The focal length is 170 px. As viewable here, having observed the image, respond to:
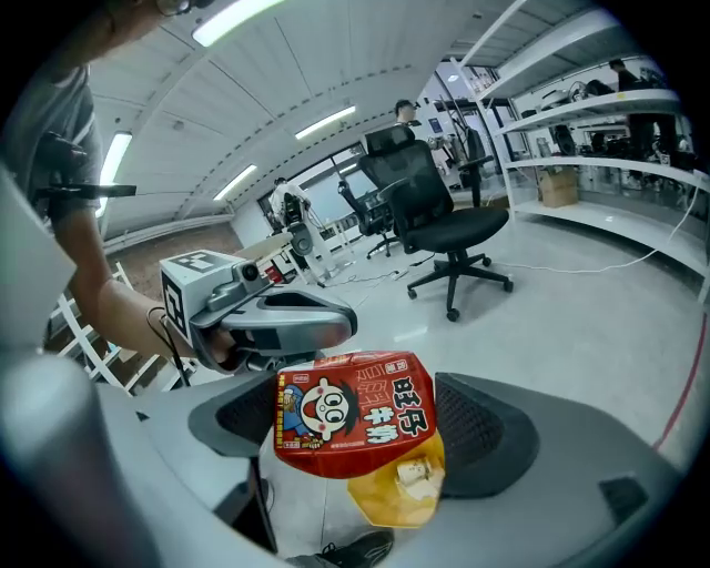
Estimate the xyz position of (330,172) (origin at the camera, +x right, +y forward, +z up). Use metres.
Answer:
(-0.656, 3.955, 3.061)

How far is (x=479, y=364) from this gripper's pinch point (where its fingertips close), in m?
0.791

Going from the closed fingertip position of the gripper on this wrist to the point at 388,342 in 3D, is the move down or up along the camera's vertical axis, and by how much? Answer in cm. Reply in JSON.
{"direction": "down", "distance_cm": 27.9}

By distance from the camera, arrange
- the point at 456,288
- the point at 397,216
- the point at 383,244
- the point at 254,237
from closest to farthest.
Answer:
the point at 397,216 < the point at 456,288 < the point at 383,244 < the point at 254,237

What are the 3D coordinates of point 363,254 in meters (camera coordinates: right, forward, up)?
(0.152, 2.864, 0.557)

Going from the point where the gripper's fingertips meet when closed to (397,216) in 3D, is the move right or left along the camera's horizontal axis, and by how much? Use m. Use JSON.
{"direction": "right", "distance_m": 0.233}

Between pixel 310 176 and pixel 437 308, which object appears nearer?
pixel 437 308

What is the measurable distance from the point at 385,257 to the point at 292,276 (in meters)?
2.693

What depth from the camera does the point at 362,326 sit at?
1199mm

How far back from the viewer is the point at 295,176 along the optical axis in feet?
12.814

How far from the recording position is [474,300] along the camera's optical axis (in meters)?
0.910

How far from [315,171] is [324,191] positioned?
602 millimetres

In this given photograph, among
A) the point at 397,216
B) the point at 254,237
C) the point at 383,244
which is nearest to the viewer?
the point at 397,216

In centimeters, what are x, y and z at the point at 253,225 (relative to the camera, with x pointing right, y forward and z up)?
(-294.1, 429.4, 177.8)

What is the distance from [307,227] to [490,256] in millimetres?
2146

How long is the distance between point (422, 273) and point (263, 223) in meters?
4.626

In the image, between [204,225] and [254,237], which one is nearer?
[204,225]

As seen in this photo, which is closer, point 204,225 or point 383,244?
point 383,244

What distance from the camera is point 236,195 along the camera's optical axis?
12.274 feet

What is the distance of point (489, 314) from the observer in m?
0.770

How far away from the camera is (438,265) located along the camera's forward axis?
1306 millimetres

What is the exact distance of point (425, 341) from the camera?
84.6 cm

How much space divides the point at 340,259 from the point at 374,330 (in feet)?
7.988

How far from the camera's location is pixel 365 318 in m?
1.267

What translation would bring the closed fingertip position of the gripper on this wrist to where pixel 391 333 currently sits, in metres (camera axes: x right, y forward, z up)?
(0.236, 0.912, -0.241)

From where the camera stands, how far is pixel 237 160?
2251 millimetres

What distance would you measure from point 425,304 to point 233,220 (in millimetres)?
5529
